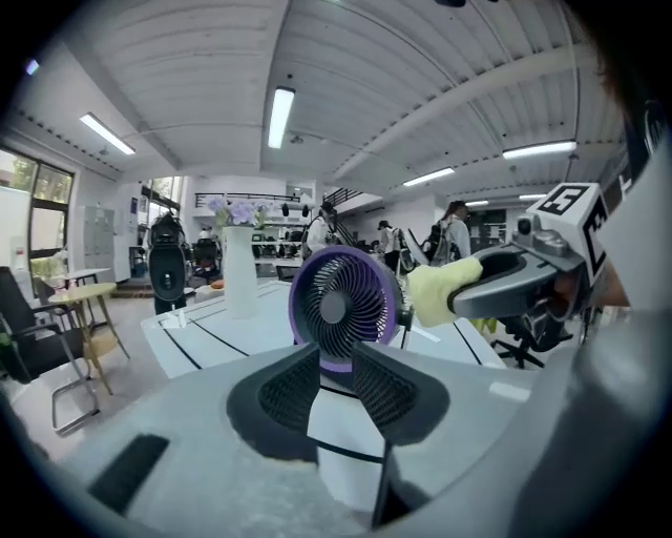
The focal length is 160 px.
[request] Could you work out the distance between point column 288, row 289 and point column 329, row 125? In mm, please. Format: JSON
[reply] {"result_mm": 2683}
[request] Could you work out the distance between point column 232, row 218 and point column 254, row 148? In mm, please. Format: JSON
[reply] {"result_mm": 3286}
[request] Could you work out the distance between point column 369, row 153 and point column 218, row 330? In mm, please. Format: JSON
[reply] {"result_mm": 3363}
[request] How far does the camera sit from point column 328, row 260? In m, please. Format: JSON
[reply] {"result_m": 0.215}
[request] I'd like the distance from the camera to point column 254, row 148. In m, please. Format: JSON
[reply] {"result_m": 2.479}
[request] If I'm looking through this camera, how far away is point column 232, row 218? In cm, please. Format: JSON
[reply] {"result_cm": 34.0}
